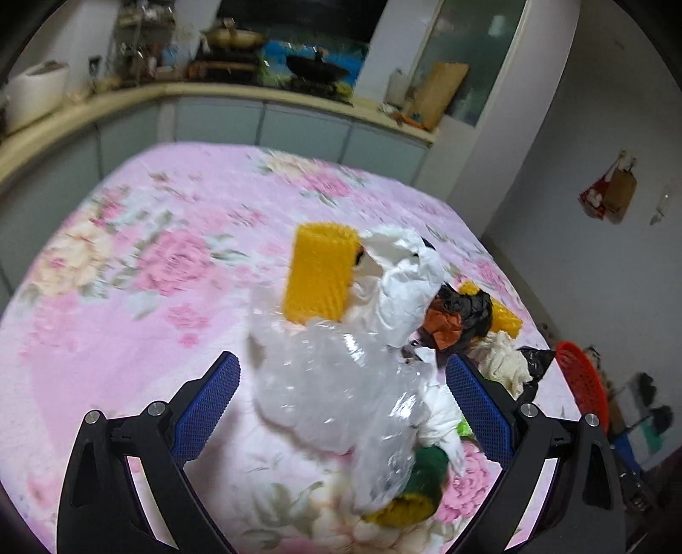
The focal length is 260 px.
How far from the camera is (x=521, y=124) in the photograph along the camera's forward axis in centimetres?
72.8

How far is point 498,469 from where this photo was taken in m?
0.142

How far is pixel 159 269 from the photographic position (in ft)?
0.617

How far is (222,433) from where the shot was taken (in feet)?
0.404

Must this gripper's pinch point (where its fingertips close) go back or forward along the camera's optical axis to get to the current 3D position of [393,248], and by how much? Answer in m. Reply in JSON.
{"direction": "forward", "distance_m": 0.033}

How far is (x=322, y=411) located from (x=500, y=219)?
262.4 centimetres

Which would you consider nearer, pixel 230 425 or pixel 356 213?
pixel 230 425

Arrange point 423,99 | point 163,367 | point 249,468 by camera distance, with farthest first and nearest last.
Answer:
point 423,99
point 163,367
point 249,468

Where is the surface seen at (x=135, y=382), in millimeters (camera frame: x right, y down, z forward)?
(-132, 64, 122)

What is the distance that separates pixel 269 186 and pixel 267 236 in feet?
0.375

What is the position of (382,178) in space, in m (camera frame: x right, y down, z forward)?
(0.086, -0.213, 0.503)

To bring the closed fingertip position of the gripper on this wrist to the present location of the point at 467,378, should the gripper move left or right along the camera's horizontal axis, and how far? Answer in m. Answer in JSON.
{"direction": "right", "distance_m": 0.050}

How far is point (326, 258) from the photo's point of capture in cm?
16.7

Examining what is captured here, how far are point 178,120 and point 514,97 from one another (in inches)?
51.51

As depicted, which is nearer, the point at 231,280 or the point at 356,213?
the point at 231,280

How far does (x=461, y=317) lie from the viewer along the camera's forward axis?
188 millimetres

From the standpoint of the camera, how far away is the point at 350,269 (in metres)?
0.176

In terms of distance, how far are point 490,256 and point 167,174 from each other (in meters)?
0.540

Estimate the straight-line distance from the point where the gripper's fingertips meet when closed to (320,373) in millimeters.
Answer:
15

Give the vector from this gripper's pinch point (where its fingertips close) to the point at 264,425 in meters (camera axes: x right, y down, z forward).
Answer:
(-0.046, 0.051, 0.006)

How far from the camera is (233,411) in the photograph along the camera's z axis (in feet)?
0.448

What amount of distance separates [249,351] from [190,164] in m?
0.313

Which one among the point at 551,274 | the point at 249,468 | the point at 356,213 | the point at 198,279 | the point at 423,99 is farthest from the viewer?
the point at 551,274

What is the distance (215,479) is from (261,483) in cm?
2.6

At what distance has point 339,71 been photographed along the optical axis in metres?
0.909

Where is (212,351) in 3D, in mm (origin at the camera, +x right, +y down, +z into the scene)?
(-88, 47, 161)
